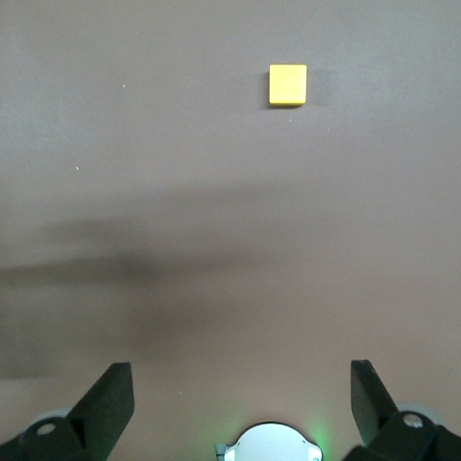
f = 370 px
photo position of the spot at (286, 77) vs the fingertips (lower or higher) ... higher
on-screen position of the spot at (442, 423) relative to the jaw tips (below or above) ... below
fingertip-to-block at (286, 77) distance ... 43.9 centimeters
